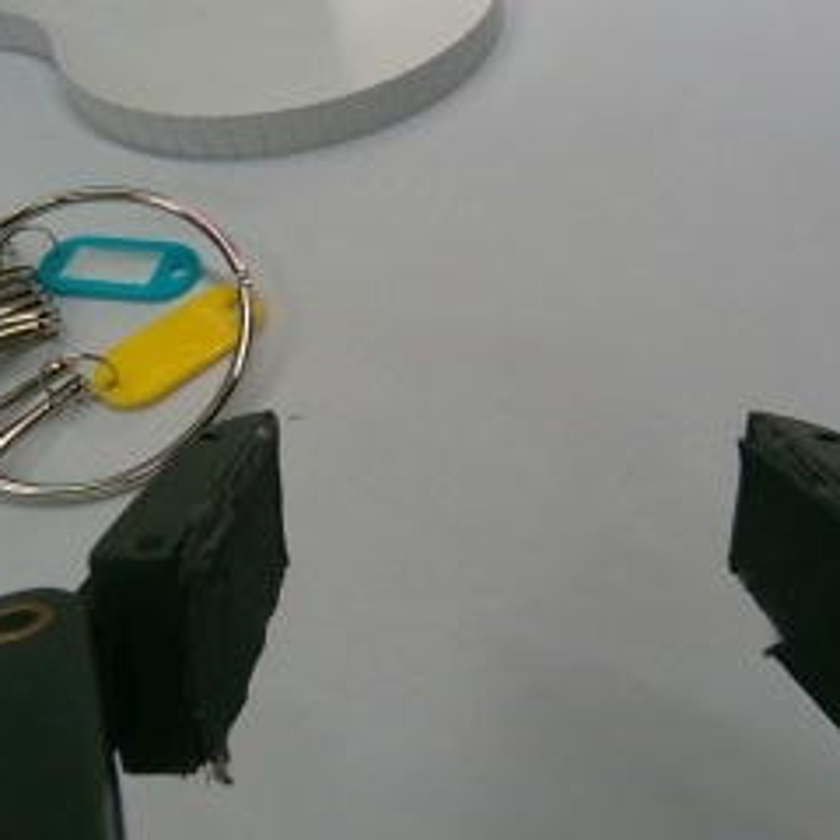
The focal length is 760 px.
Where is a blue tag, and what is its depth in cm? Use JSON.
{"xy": [96, 267], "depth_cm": 22.0}
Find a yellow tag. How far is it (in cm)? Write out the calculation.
Position in the image: (190, 337)
Edges: (100, 394), (235, 312)
Span in the image = sqrt((235 - 100)^2 + (394 - 312)^2) = 158 px
Real span: about 3.9 cm
Depth = focal length * real span / span in the image = 760 * 3.9 / 158 = 18.8 cm
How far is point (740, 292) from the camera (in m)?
0.197
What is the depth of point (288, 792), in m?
0.136
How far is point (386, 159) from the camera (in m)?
0.241
